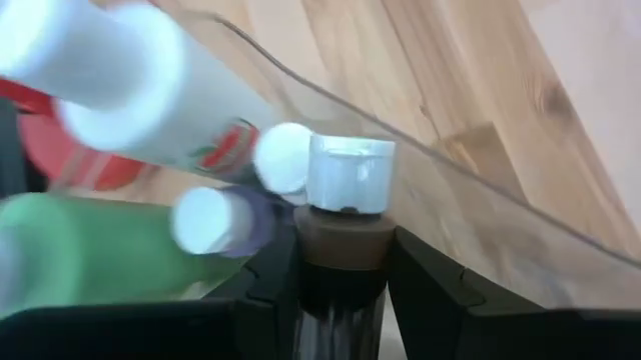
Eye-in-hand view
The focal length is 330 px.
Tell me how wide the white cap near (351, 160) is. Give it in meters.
0.025 meters.
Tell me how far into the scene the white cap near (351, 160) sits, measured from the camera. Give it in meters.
0.091 meters.
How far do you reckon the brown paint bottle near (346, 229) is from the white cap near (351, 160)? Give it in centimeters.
1.9 centimeters.
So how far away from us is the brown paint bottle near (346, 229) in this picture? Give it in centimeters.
8.8 centimeters.
